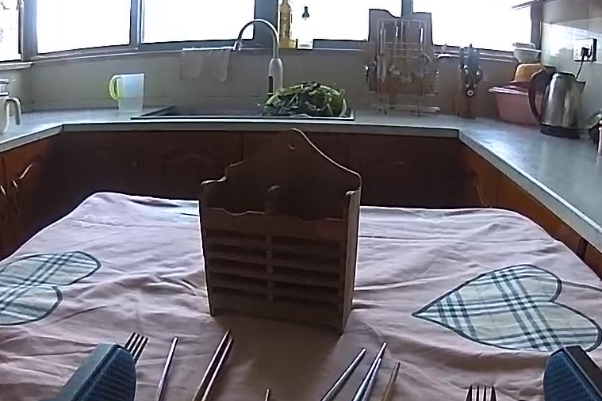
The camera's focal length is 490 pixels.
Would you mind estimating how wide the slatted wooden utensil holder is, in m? 0.151 metres
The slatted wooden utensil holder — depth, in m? 0.442 metres
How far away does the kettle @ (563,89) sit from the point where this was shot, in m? 1.511 metres
